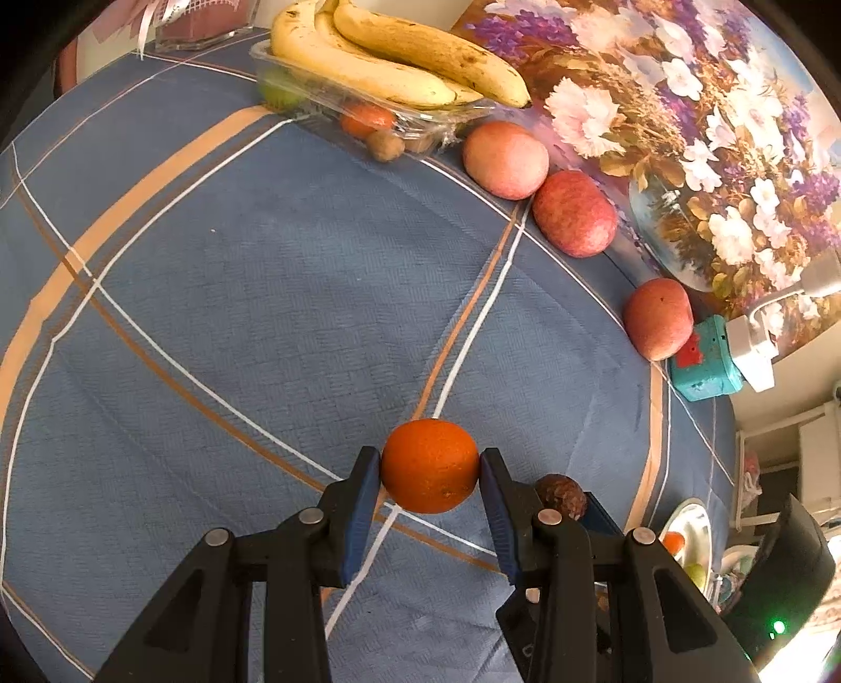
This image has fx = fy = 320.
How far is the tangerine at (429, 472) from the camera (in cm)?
11.8
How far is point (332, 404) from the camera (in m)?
0.14
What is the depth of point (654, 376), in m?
0.27
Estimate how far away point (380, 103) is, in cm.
14.8
